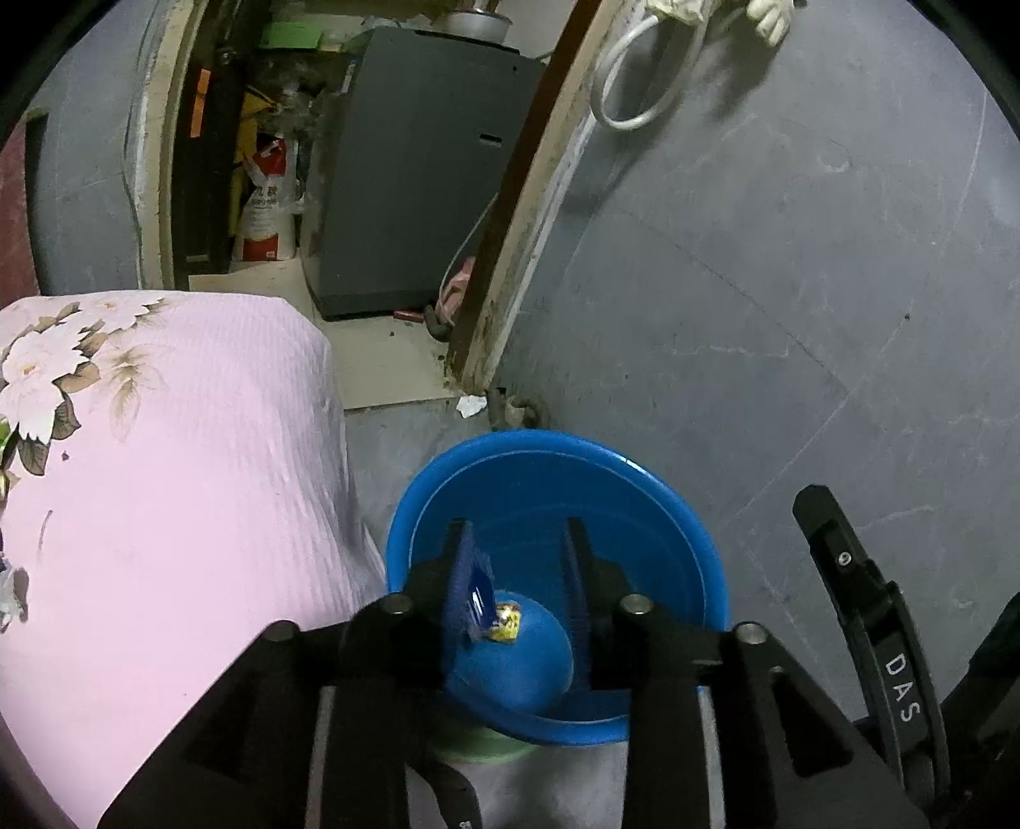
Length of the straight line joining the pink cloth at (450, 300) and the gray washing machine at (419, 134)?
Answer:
493 millimeters
